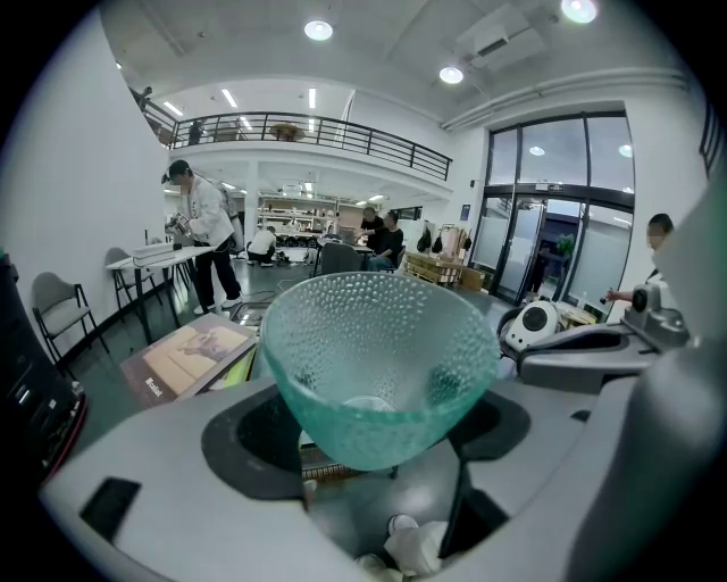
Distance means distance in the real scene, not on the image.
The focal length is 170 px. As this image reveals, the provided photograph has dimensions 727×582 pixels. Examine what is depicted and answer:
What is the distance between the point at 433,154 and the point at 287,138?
3850mm

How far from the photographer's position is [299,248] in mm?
3821

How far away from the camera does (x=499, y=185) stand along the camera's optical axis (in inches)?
128.56

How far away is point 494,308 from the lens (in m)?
2.948

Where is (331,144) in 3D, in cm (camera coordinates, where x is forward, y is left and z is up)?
(324.9, 80.2, 338.1)

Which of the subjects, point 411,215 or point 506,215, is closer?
point 506,215

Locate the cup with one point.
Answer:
(382, 357)

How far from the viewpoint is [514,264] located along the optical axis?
324.5cm

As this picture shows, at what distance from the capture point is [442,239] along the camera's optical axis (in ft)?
14.831

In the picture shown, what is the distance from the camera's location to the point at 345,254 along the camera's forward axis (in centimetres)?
165.3

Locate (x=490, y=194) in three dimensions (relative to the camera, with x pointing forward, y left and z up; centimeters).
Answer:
(353.1, -321.4, 246.8)

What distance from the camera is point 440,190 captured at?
14.174ft

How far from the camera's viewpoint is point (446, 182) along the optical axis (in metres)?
4.205

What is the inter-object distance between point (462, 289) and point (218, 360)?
4.404 meters

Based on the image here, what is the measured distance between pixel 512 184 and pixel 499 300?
9.286 ft

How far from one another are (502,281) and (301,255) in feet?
15.893

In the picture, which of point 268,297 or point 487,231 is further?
point 487,231

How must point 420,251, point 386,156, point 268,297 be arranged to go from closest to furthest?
point 268,297 < point 386,156 < point 420,251
